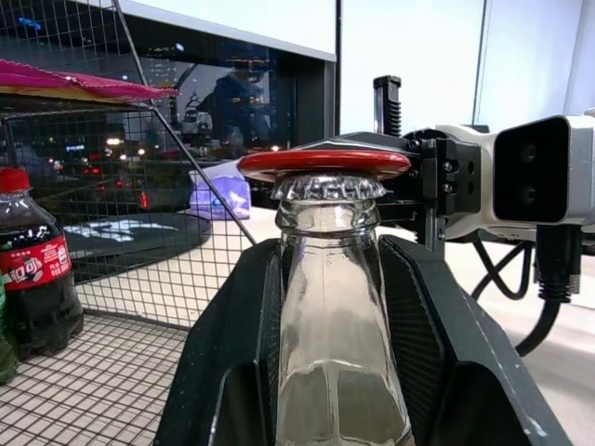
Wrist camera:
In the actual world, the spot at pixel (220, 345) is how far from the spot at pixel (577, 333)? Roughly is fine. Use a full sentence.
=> The estimated distance from the spot at pixel (577, 333) to the spot at pixel (220, 345) is 37 cm.
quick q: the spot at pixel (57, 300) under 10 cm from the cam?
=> No
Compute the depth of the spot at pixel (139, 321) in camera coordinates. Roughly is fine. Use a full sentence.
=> Looking through the camera, the spot at pixel (139, 321) is about 36 cm away.
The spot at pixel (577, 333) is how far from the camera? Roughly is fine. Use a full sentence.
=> The z-distance from the camera to the spot at pixel (577, 333) is 32 cm.
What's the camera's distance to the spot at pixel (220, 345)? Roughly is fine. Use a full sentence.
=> Along the camera's viewing axis, the spot at pixel (220, 345) is 6 cm out.
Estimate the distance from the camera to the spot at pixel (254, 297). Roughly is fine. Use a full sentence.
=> Along the camera's viewing axis, the spot at pixel (254, 297) is 7 cm out.
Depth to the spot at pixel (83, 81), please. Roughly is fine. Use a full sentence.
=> Relative to the camera, the spot at pixel (83, 81) sits at a depth of 21 cm.
